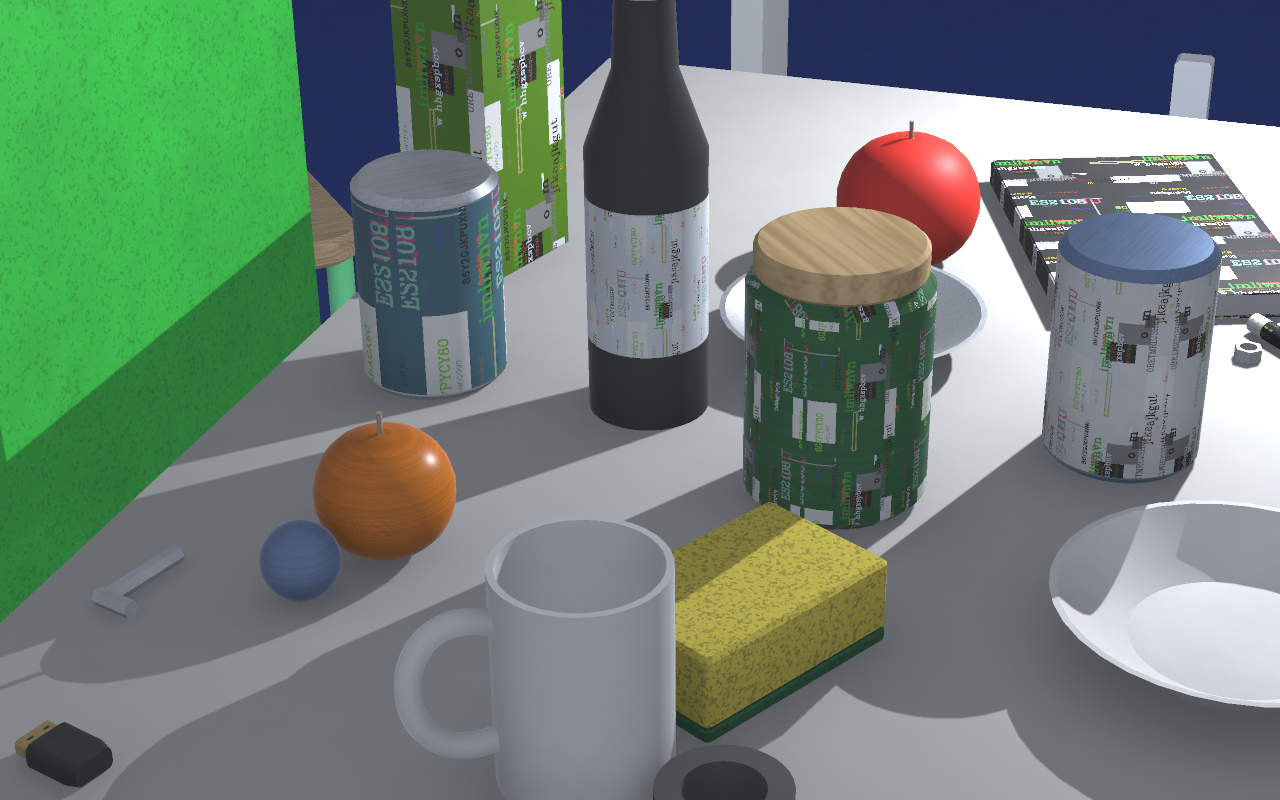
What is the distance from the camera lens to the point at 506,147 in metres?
1.204

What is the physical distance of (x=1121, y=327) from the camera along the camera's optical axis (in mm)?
983

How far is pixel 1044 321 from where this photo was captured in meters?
1.177

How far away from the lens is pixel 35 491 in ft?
4.634

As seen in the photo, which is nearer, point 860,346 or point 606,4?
point 860,346

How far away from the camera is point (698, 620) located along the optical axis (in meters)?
0.855

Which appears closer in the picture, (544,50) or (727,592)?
(727,592)

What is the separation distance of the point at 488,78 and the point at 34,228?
36.2cm

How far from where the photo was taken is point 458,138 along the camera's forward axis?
1.198 meters

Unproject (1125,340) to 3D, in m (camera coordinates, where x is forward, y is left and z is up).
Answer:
(0.985, -0.220, 0.027)

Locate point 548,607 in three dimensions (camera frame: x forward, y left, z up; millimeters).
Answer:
(834, 35, -80)

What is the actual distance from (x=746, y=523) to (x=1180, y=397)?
0.743 ft

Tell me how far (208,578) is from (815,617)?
0.276 meters

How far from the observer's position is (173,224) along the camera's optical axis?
1.529 m

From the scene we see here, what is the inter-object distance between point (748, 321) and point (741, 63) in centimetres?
145.1

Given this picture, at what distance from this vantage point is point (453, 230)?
1.061m

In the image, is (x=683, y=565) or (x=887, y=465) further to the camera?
(x=887, y=465)
